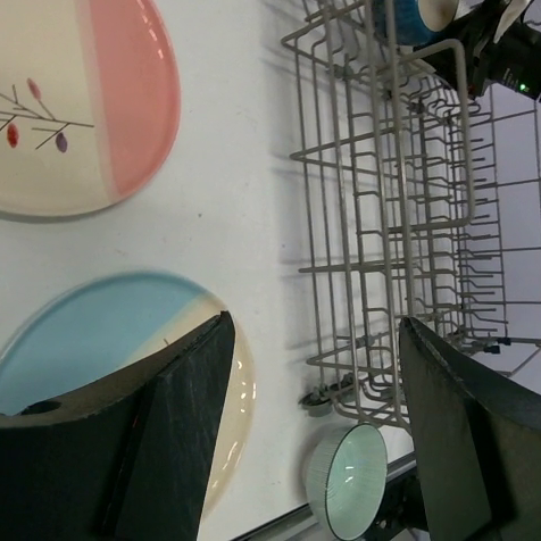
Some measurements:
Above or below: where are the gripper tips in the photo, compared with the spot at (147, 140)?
The gripper tips appear below the spot at (147, 140) in the photo.
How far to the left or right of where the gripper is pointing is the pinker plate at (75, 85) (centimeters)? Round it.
17 centimeters to the left.
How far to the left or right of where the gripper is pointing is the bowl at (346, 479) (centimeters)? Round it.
2 centimeters to the right.
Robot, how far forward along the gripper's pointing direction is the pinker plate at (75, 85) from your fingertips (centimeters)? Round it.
Roughly 20 centimeters.
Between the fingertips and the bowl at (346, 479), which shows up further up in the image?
The fingertips are further up in the image.
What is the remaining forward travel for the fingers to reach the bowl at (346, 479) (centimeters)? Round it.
I'd say 5 centimeters.
